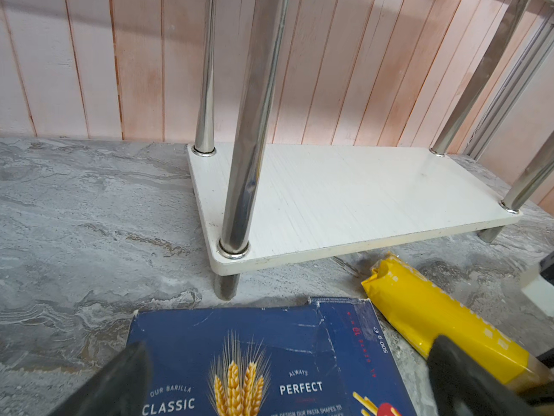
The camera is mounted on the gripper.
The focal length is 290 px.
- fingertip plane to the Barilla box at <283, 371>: 0.05 m
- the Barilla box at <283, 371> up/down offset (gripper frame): down by 0.09 m
